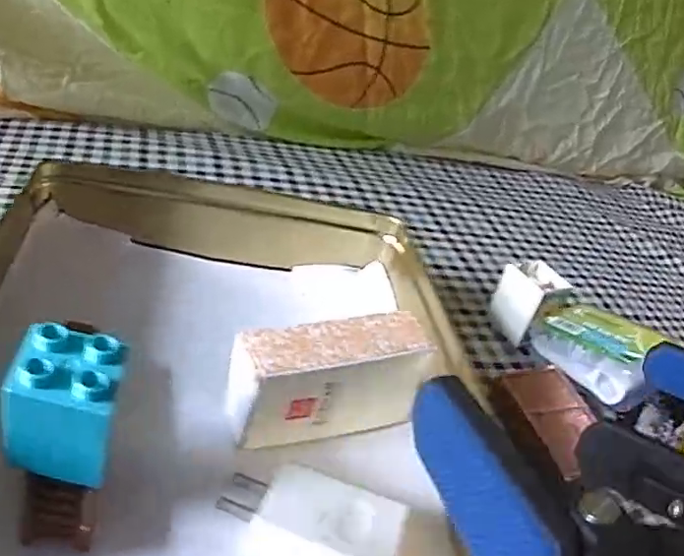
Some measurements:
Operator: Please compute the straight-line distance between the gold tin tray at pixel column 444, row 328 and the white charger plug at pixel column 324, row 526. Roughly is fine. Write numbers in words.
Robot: ten centimetres
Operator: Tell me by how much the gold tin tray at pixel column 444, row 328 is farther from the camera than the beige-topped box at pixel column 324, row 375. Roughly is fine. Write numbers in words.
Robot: three centimetres
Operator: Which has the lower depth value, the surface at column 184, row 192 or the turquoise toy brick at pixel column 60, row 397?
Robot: the turquoise toy brick at pixel column 60, row 397
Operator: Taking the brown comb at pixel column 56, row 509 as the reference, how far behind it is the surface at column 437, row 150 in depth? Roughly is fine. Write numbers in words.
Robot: forty centimetres
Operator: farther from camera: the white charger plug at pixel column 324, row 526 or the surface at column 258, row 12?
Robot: the surface at column 258, row 12
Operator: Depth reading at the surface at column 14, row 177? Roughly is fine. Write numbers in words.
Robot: thirty-five centimetres
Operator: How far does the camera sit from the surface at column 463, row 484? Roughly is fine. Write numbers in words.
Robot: ten centimetres
